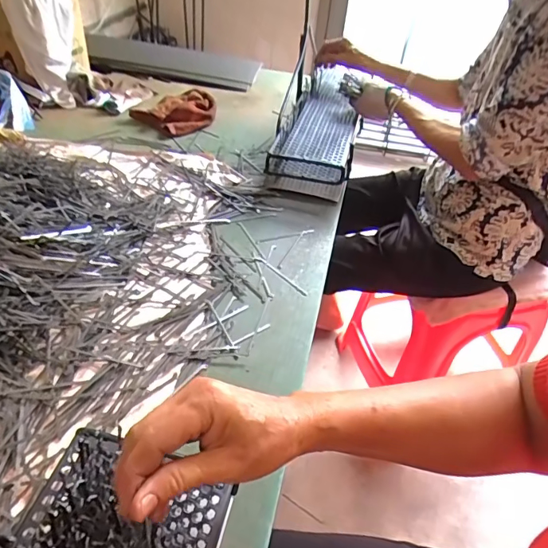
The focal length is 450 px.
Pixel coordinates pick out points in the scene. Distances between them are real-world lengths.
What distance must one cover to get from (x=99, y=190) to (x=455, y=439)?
28.59 inches

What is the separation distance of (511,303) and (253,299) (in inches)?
23.42

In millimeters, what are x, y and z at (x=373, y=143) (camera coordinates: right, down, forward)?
(557, -725, 2489)

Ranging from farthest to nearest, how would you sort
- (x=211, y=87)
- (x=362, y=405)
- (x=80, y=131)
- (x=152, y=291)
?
(x=211, y=87)
(x=80, y=131)
(x=152, y=291)
(x=362, y=405)

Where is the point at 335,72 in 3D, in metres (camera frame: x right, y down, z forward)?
(0.158, -0.513, 1.141)

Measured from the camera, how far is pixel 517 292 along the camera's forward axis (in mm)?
938

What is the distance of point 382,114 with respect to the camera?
989mm

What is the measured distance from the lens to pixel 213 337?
0.603 m

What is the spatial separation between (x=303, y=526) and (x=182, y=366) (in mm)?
674

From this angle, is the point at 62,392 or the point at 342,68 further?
the point at 342,68

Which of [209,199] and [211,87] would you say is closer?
[209,199]

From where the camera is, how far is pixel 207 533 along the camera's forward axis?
0.341 meters

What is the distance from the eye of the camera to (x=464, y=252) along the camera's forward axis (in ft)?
2.782

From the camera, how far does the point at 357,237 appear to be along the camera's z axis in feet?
3.242

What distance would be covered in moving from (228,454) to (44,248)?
510mm

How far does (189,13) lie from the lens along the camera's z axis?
1905mm

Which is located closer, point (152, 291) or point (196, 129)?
point (152, 291)

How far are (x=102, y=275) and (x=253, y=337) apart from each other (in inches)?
9.88

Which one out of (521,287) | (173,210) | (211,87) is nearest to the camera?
(173,210)

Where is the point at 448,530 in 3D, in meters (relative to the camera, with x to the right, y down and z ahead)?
(0.402, 0.589, 1.027)

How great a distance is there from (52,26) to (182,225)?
2.292ft

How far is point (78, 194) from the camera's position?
0.778 meters

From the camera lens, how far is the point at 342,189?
0.928 metres
